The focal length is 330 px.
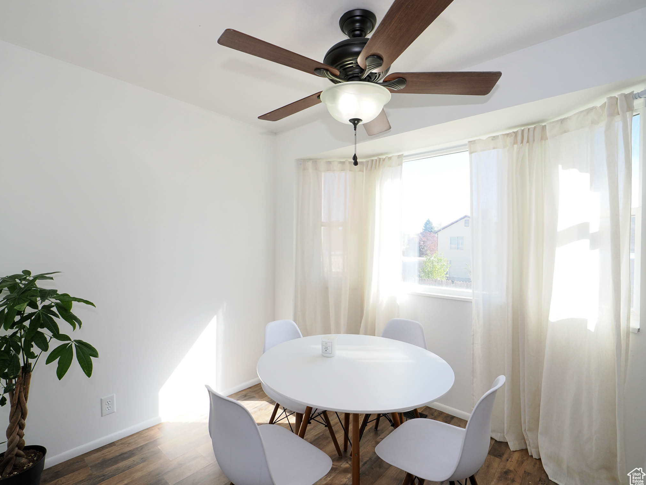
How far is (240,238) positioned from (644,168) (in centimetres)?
305

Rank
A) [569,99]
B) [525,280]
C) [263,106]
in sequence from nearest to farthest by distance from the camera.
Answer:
1. [569,99]
2. [525,280]
3. [263,106]

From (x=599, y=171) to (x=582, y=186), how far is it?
0.40 feet

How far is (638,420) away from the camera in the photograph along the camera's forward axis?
1.89 m

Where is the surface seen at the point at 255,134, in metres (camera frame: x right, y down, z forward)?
(-0.70, -1.13, 3.44)

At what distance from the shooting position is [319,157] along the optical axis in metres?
3.39

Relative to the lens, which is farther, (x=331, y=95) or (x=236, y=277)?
(x=236, y=277)

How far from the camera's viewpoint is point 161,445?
237 cm

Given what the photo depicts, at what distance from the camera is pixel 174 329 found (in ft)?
9.11

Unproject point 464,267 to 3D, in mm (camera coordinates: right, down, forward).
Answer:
(1236, 222, 2887)

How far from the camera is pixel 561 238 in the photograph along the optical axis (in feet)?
7.06

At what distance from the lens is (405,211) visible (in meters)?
3.26

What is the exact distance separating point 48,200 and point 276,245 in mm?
2005

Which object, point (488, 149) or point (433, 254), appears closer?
point (488, 149)

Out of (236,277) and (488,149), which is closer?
(488,149)

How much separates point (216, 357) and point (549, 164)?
3.12 meters

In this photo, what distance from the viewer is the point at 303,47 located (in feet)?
6.56

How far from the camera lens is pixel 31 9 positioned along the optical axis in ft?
5.57

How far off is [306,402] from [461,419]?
6.50 feet

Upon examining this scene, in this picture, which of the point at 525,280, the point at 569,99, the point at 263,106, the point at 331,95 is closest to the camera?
the point at 331,95

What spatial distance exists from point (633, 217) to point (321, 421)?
257cm

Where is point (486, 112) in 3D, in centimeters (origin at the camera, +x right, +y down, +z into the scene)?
(107, -85, 217)

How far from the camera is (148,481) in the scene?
6.60 feet
